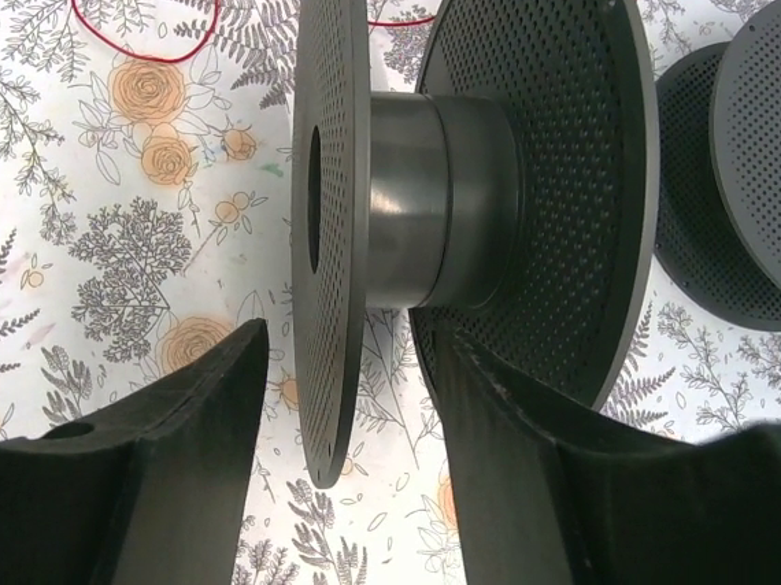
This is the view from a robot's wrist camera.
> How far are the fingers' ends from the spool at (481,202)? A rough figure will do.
~6 cm
